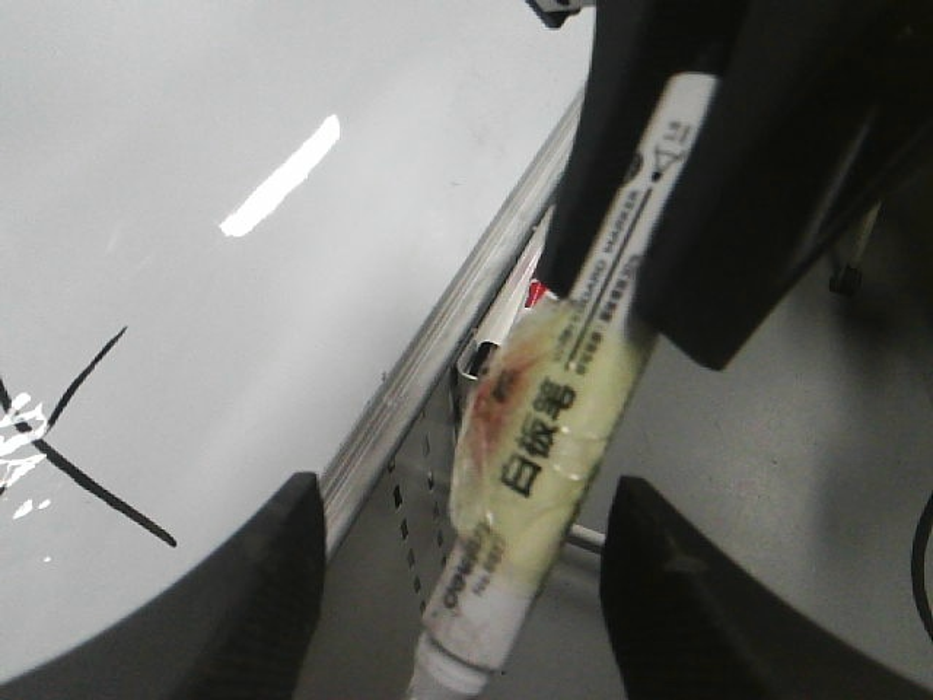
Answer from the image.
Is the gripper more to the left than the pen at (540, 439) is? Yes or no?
Yes.
